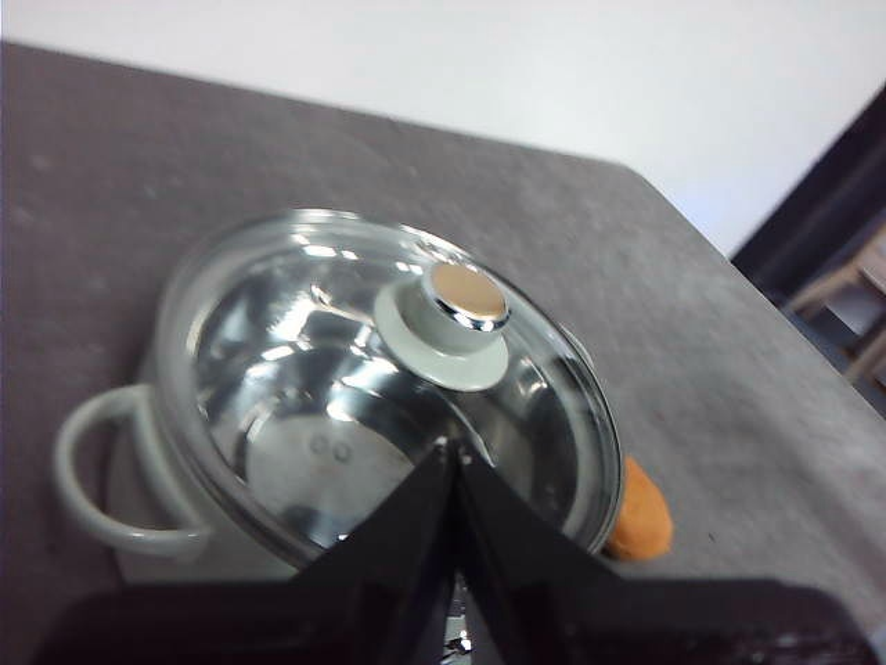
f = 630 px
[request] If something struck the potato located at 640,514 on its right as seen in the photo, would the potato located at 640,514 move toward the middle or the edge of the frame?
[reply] the middle
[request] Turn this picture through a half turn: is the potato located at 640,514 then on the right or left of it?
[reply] left
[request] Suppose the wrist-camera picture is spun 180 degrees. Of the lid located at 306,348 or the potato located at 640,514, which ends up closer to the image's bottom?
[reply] the lid
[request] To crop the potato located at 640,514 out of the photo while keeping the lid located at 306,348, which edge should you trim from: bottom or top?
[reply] bottom
